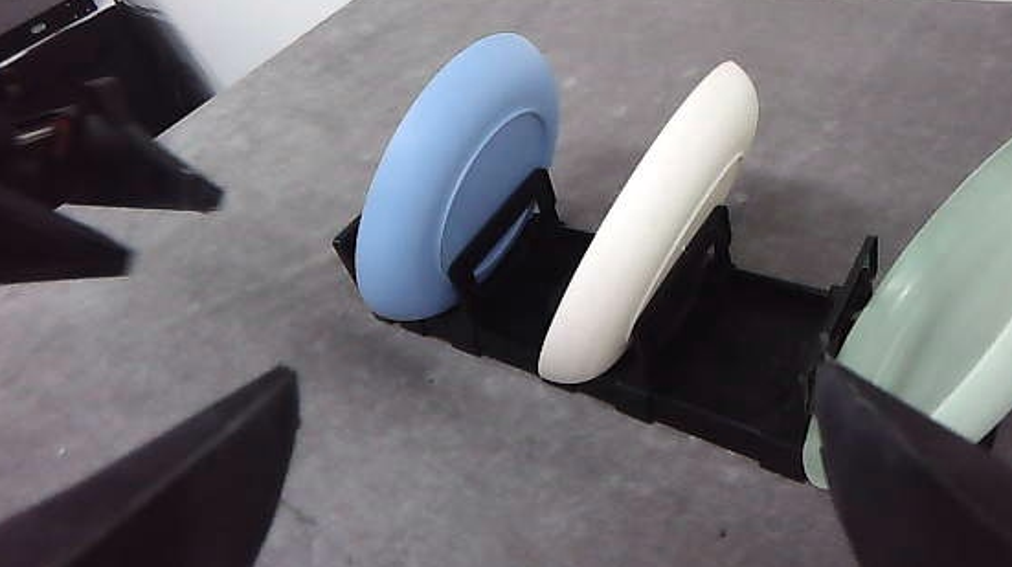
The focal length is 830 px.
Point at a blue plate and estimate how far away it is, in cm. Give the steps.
Position in the image: (476, 131)
Endpoints: (366, 302), (537, 52)
Apparent span = √((537 − 366)² + (302 − 52)²) = 303 px
Physical span ≈ 18.4 cm
Distance from the camera = focal length × physical span ÷ apparent span = 830 × 18.4 ÷ 303 = 50.4 cm
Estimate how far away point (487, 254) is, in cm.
53.8
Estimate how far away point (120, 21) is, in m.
1.66
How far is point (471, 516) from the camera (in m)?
0.46
